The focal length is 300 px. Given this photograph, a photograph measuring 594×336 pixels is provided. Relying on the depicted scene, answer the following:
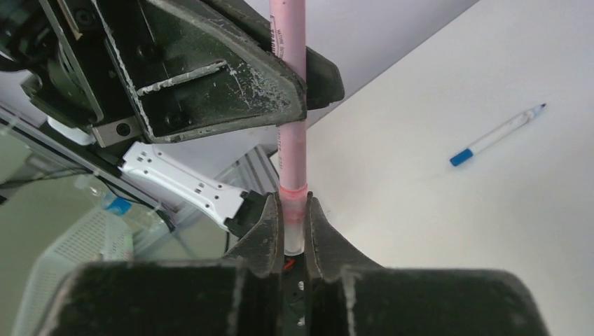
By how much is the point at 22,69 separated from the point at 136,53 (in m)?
0.134

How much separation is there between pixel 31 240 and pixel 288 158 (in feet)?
2.784

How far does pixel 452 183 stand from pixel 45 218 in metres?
0.822

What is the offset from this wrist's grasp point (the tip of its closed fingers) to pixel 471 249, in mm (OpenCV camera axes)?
(234, 94, 257)

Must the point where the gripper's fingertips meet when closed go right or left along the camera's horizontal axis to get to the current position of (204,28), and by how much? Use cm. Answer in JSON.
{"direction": "left", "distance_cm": 3.1}

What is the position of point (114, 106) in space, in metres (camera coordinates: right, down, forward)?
(-0.084, -0.028, 0.137)

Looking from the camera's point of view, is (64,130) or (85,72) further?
(64,130)

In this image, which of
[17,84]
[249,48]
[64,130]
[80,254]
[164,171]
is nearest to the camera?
[249,48]

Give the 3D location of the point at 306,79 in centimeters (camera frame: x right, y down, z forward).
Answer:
(0.2, -3.0, 10.2)

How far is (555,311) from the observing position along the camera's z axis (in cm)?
33.2

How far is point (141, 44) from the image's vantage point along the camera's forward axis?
125mm

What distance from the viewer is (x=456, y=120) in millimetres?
535

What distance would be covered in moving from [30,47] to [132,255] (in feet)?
2.252

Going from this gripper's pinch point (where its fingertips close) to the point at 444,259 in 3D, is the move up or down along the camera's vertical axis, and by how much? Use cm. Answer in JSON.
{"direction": "down", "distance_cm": 10.9}

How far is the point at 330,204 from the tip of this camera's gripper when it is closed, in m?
0.423

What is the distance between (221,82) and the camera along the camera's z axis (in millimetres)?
114

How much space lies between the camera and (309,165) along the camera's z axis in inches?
25.70

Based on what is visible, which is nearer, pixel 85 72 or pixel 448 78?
pixel 85 72

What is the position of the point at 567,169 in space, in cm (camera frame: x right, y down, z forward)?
(36.3, 0.2, 40.5)

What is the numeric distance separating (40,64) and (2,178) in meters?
0.552

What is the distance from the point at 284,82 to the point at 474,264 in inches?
16.21

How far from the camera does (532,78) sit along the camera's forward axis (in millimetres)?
510

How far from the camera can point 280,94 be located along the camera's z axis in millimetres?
97

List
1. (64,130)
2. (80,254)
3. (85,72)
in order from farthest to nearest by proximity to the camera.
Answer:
1. (80,254)
2. (64,130)
3. (85,72)

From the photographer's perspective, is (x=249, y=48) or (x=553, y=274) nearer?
(x=249, y=48)

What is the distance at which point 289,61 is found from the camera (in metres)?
0.097

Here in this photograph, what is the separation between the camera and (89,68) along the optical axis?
5.10 inches
